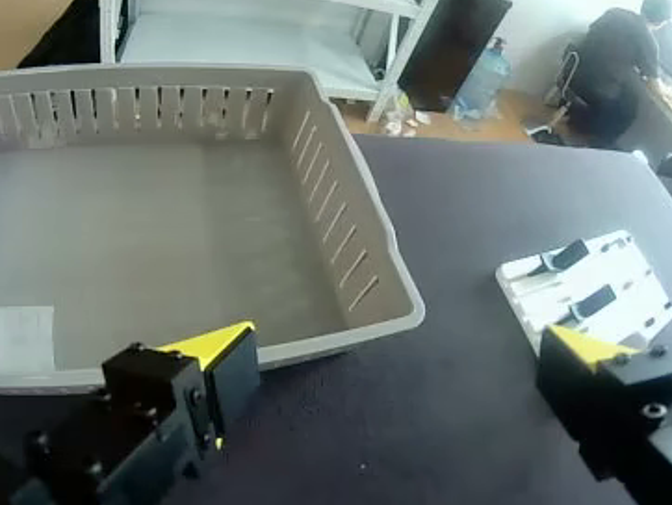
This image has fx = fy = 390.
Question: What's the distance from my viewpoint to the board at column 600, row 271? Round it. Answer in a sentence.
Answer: The estimated depth of the board at column 600, row 271 from the camera is 40 cm.

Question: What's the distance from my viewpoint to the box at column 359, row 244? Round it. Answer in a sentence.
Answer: The estimated depth of the box at column 359, row 244 from the camera is 27 cm.

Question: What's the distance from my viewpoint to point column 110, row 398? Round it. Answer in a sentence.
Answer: The estimated depth of point column 110, row 398 from the camera is 7 cm.

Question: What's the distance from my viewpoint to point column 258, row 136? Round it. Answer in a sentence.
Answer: The estimated depth of point column 258, row 136 from the camera is 36 cm.

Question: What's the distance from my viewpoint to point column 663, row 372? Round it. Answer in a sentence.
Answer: The estimated depth of point column 663, row 372 from the camera is 6 cm.

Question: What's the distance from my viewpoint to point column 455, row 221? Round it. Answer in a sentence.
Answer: The estimated depth of point column 455, row 221 from the camera is 38 cm.

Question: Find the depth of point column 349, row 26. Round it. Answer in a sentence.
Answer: The estimated depth of point column 349, row 26 from the camera is 175 cm.

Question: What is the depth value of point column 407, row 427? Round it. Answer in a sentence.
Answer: The estimated depth of point column 407, row 427 from the camera is 25 cm.

